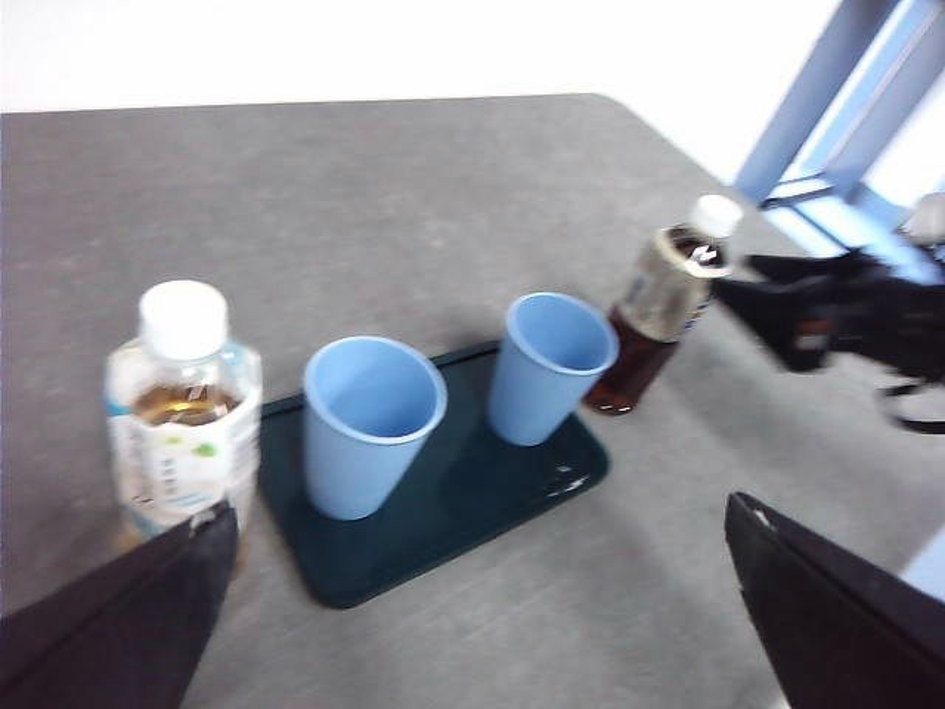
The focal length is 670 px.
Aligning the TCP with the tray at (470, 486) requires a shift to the left.
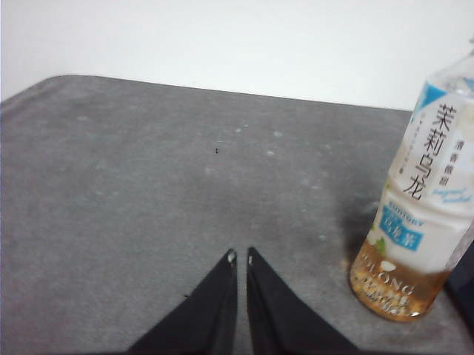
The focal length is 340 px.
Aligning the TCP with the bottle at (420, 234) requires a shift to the right.
